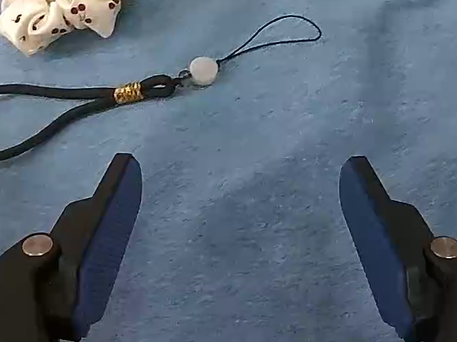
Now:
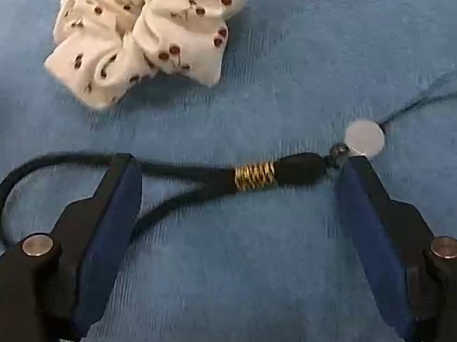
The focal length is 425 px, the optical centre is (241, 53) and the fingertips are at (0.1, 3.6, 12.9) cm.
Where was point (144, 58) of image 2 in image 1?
[62, 16]
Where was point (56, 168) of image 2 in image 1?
out of view
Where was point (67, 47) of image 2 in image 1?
[10, 10]
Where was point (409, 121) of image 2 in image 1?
[239, 62]
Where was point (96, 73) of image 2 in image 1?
[29, 27]
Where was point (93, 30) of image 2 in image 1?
out of view
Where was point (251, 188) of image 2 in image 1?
[125, 101]
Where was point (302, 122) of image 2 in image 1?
[166, 64]
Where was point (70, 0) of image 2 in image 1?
out of view
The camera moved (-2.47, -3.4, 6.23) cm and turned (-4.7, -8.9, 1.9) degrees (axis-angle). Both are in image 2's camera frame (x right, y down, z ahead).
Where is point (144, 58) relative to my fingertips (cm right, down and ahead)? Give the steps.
In image 1: (62, 16)
Lens distortion: significant, but it mostly cancels in the depth
Without the rotation = (62, 16) rotated by (4.7, 8.9, -1.9) degrees = (133, -12)
Disparity in y = -12 − 58 = -70 px
Pixels from centre = -12 − 53 = -65 px
Depth = (focal length × move down − pixels from centre × move ahead) ÷ disparity = (425 × (-3.4) − (-65) × 6.23) ÷ (-70) = (-1445 − (-404.95)) ÷ (-70) = -1040.05 ÷ (-70) = 14.9 cm
Right of the camera = (x − centre x) × depth ÷ focal length = (144 − 241) × 14.9 ÷ 425 = -3.4 cm
Down from the camera = (y − centre y) × depth ÷ focal length = (58 − 53) × 14.9 ÷ 425 = 0.2 cm
Offset = (right, down, depth) − fingertips = (-3.4, 0.2, 14.9) − (0.1, 3.6, 12.9) = (-3.5, -3.4, 2.0) cm
If I closed now, would that point be between the fingertips? no
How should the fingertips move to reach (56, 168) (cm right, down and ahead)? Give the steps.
In image 1: out of view, so can't triangulate
Depth ≈ 15.4 cm
Right of the camera ≈ -7.4 cm
Down from the camera ≈ 4.6 cm
Offset = (right, down, depth) − fingertips = (-7.4, 4.6, 15.4) − (0.1, 3.6, 12.9) = (-7.5, 1.0, 2.5) cm
If I closed now, would that point be between the fingertips? no
